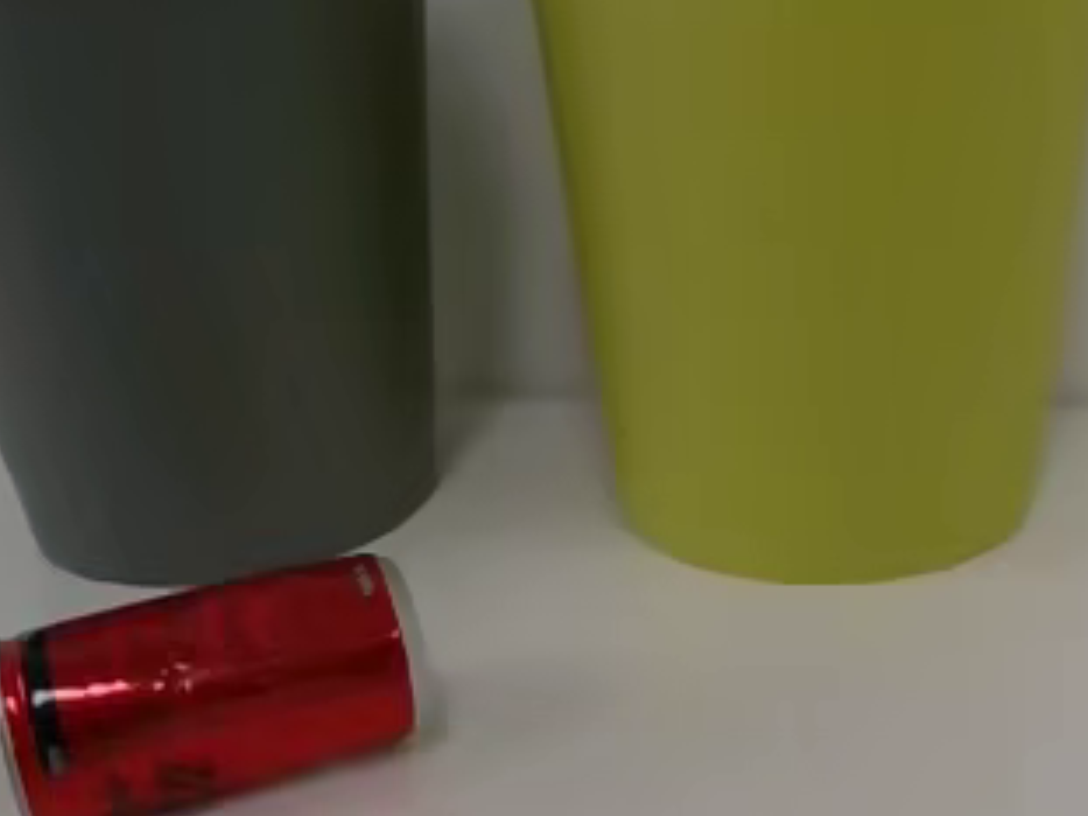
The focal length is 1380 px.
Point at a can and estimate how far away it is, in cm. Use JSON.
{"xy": [145, 709], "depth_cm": 33.9}
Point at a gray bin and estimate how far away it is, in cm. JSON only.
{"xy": [180, 218], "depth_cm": 42.6}
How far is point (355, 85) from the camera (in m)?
0.442
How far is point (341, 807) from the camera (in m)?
0.362
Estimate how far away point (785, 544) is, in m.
0.458
